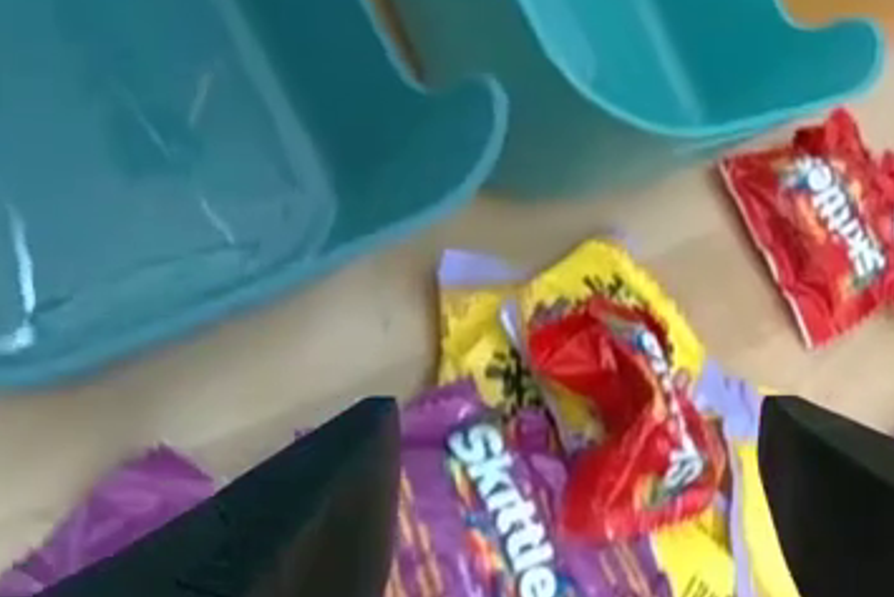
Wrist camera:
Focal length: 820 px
Would nudging the camera leftward bring the red packet seen at <812, 195> closer to the middle of the view?
No.
If you push the red packet seen at <812, 195> sideways from its left side, as seen from the camera, does it move away from the gripper or toward the gripper?
Away from the gripper.
